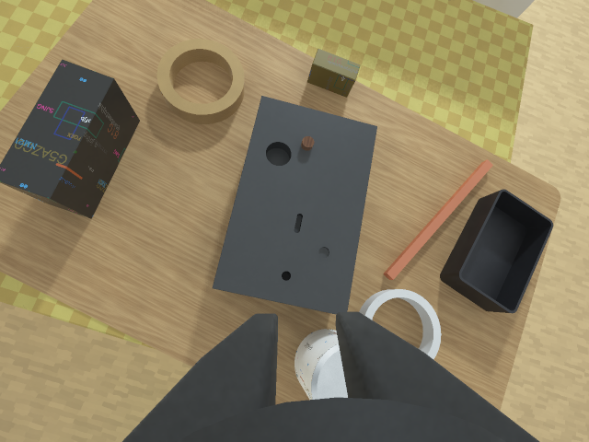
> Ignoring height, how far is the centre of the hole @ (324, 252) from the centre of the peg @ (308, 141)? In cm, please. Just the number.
11.8
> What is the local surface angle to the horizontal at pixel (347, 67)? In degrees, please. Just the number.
0
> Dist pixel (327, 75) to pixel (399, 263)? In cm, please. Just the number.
25.6
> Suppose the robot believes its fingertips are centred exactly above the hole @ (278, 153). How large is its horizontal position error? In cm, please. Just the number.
15.5
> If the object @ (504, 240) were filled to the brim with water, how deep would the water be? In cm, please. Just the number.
3.7
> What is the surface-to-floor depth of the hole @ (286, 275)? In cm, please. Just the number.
1.8
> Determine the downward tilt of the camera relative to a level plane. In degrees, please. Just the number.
76
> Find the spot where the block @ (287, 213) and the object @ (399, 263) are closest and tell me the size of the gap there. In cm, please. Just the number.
5.8
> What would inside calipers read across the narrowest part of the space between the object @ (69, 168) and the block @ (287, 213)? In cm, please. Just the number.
14.3
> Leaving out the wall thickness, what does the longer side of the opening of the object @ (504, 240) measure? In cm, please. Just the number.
12.9
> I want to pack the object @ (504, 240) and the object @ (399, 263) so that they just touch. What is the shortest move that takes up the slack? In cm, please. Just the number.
1.9
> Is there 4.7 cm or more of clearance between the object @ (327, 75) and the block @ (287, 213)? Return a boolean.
true
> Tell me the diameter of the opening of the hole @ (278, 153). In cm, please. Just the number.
2.8
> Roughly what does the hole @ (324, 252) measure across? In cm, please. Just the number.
1.1
